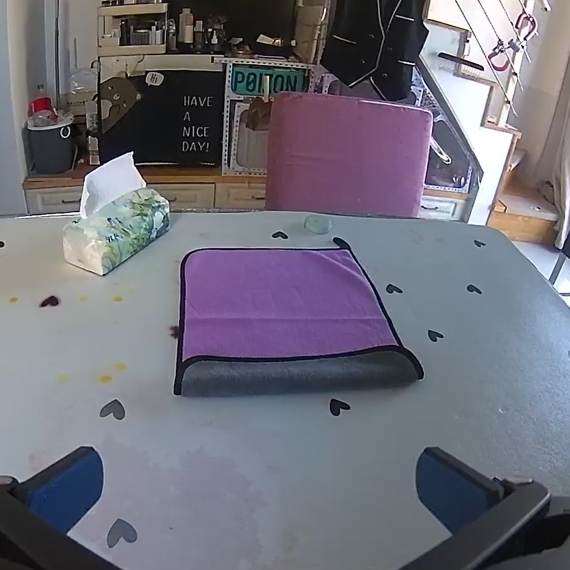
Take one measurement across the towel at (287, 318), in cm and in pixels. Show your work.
Physical size: about 30.0 cm
Opposite edges: (177, 325), (386, 312)
Apparent size = sqrt((386 - 177)^2 + (325 - 312)^2) = 209 px
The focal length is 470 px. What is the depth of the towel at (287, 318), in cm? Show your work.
Distance = focal length * physical size / apparent size = 470 * 30.0 / 209 = 67.5 cm
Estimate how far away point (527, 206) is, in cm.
260.0
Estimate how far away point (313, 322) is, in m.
0.647
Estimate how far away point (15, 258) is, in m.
0.719
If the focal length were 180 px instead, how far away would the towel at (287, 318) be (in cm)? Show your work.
Distance = focal length * physical size / apparent size = 180 * 30.0 / 209 = 25.8 cm
